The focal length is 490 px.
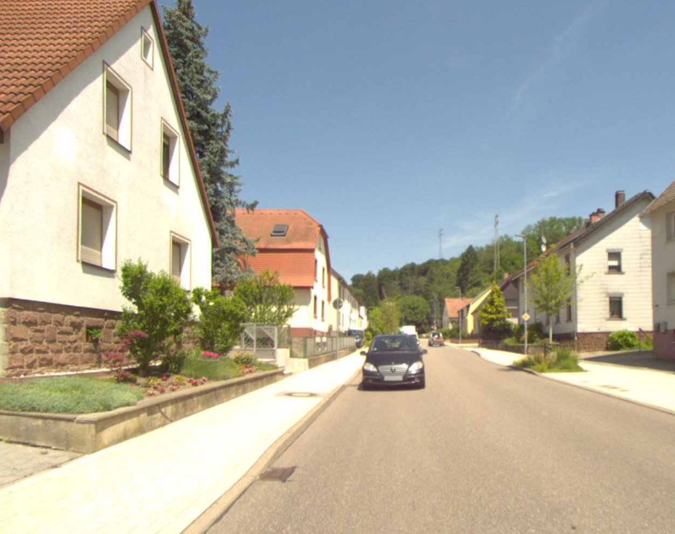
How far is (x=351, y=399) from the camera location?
496 inches

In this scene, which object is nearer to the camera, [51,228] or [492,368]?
[51,228]

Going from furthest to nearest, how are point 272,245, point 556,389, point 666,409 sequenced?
point 272,245, point 556,389, point 666,409

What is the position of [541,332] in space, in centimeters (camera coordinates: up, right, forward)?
(-502, 1589, 3620)

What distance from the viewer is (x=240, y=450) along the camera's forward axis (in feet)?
21.7

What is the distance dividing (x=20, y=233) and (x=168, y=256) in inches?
198

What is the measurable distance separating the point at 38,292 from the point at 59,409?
3.18m

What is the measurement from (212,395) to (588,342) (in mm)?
25679

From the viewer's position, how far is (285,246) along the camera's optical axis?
120 ft

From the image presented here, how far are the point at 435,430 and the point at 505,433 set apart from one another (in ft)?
3.81

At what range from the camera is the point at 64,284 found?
9.55m

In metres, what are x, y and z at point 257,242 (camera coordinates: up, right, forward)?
(1.28, -4.65, 31.17)

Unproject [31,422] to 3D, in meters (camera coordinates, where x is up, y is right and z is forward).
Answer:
(-1.83, -3.51, 5.94)

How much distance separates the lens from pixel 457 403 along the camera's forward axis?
36.5 feet

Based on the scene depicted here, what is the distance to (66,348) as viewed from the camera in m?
9.48

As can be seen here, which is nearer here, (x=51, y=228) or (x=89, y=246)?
(x=51, y=228)

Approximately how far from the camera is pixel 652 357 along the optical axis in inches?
835

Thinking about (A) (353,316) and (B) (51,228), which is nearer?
(B) (51,228)

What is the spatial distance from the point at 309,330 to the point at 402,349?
20737mm

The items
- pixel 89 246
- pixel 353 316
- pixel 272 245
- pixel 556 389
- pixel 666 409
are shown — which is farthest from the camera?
pixel 353 316

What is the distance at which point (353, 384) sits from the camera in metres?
16.1

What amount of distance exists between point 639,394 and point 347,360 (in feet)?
64.8

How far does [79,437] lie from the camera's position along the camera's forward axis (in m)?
5.74
